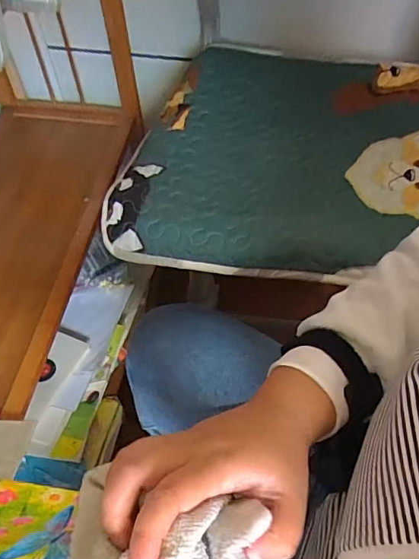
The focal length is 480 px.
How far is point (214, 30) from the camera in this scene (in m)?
0.784

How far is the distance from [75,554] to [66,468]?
0.582 meters

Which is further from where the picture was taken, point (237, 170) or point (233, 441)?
point (237, 170)

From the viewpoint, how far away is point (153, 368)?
0.550m

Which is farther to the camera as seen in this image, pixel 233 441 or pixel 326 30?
pixel 326 30

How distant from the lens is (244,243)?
536mm

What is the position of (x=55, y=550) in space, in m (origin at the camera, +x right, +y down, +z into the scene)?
(-0.087, 0.154, 0.255)

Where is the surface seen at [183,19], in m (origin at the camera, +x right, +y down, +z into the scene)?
(-0.036, -0.394, 0.836)

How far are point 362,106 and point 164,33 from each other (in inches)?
13.54

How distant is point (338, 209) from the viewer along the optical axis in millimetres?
579

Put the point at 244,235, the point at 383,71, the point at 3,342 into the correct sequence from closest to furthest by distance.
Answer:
1. the point at 244,235
2. the point at 3,342
3. the point at 383,71

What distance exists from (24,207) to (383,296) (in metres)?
0.606

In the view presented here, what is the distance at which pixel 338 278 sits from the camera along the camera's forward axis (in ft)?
1.702

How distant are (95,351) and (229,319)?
0.382 meters

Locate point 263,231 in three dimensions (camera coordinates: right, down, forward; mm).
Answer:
(61, -47, 543)

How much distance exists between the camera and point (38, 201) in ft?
2.597

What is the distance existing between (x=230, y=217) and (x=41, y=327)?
0.926 feet

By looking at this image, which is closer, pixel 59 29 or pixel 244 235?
pixel 244 235

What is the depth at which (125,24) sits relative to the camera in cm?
81.1

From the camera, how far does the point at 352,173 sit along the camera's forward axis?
617mm

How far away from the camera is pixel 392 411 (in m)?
0.249

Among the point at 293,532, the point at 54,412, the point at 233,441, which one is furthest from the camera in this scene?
the point at 54,412

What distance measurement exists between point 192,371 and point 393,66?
1.703 feet
